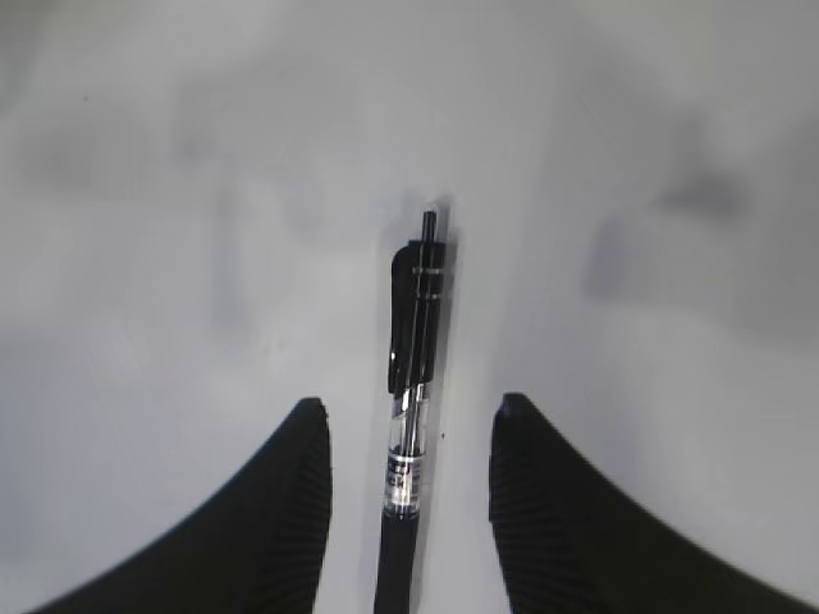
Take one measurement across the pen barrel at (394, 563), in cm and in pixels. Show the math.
Actual size ≈ 1.1 cm
Opposite edges: (379, 562), (412, 565)
Size in pixels = √((412 - 379)² + (565 - 562)²) = 33 px
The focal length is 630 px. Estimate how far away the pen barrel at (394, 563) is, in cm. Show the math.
Depth = focal length × actual size / size in pixels = 630 × 1.1 / 33 = 21.0 cm
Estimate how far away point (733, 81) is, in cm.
17.3
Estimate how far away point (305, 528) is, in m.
0.10
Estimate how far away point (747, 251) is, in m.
0.18
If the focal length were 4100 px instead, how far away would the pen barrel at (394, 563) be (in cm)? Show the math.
Depth = focal length × actual size / size in pixels = 4100 × 1.1 / 33 = 136.7 cm
